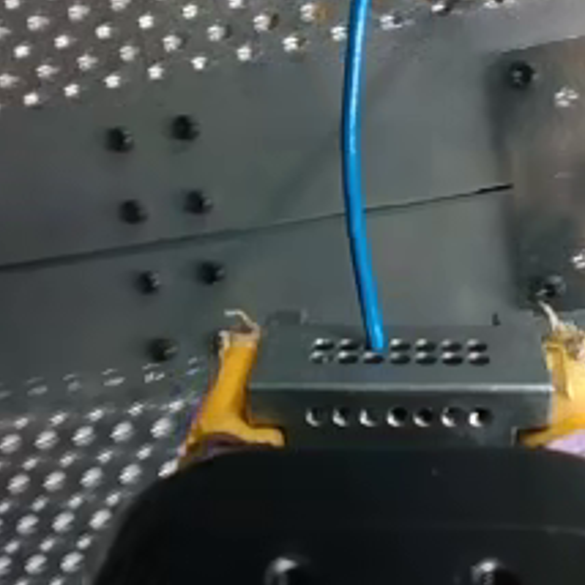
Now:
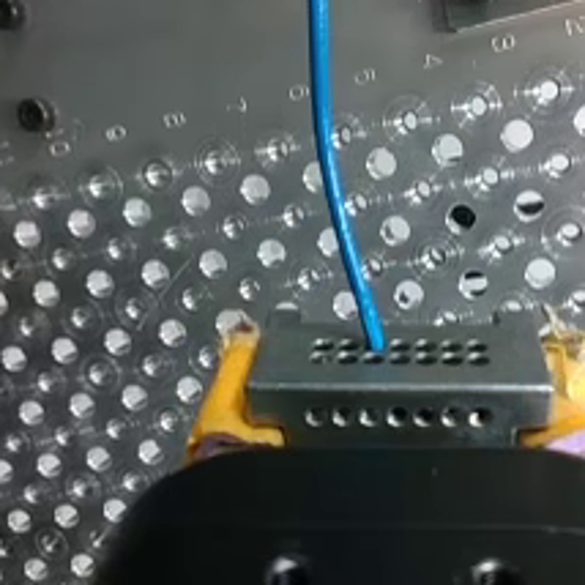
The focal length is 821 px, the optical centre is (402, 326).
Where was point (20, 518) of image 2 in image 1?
out of view
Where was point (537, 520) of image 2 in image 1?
on the gripper
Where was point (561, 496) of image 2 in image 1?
on the gripper
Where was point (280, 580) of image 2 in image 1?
on the gripper
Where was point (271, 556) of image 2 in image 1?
on the gripper
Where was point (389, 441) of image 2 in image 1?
on the gripper
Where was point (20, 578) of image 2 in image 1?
out of view
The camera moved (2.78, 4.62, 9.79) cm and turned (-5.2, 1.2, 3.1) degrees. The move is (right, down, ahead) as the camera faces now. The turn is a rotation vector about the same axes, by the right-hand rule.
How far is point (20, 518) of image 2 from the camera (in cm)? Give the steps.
Same point in image 1: out of view, so can't triangulate
Estimated depth ≈ 30.2 cm
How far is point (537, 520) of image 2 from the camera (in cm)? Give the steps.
Same point in image 1: it moves with the camera, so can't triangulate
Estimated depth ≈ 7.9 cm
